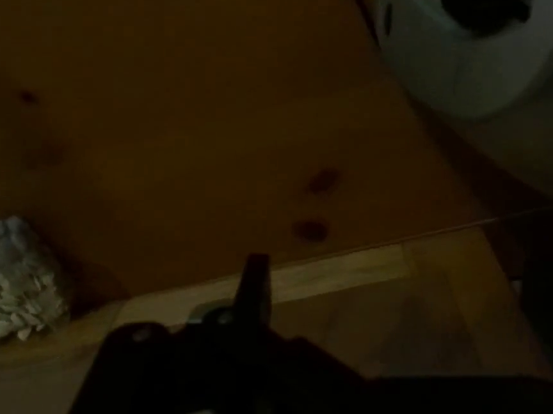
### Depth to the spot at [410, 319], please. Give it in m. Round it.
0.36m

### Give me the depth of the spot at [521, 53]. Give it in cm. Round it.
15cm

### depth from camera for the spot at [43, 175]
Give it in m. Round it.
0.38m

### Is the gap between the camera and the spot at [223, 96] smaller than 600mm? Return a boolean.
true

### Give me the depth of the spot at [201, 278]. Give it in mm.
444mm

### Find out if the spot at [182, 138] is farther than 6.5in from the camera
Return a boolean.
true

